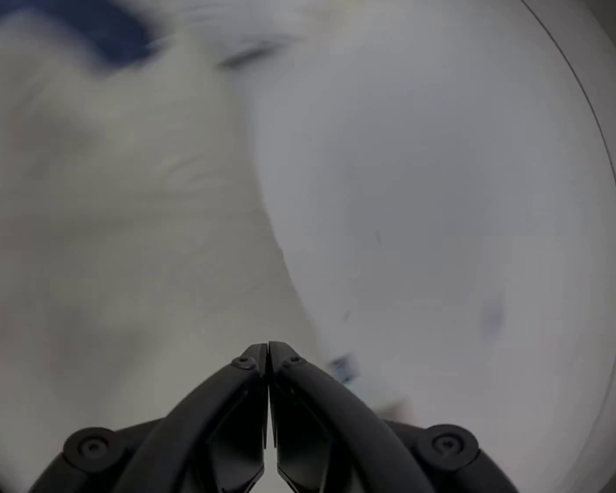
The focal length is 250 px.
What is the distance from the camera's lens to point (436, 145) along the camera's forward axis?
3.705 feet

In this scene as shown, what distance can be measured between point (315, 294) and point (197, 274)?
0.842 m

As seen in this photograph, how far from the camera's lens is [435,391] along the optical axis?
4.046 ft

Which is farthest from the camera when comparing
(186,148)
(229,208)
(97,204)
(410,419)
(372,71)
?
(410,419)

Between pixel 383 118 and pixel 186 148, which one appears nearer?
pixel 186 148

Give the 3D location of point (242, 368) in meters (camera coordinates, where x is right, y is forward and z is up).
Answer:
(-0.022, 0.081, -0.044)

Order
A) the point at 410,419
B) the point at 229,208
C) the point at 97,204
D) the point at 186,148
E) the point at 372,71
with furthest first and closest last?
1. the point at 410,419
2. the point at 372,71
3. the point at 229,208
4. the point at 186,148
5. the point at 97,204

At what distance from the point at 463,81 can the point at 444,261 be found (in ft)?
3.437

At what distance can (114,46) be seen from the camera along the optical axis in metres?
0.267

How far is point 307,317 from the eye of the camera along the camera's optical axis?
1287 millimetres

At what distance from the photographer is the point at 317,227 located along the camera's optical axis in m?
1.239

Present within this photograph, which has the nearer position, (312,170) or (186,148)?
(186,148)

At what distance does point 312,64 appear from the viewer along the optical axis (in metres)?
1.184

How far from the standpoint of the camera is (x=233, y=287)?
0.629 metres

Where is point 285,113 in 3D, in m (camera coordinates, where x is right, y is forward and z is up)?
(-0.107, 1.223, 0.718)

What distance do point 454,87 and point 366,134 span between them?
64.3 cm

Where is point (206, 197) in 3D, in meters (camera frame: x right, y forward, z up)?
(-0.263, 0.602, 0.128)

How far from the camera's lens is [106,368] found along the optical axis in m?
0.225

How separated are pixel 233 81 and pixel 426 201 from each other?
1.134 meters

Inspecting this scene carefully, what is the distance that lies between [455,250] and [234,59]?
1605 millimetres

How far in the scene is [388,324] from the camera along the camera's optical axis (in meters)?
1.235

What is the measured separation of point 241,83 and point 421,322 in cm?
164.8

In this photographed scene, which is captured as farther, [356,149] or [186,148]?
[356,149]
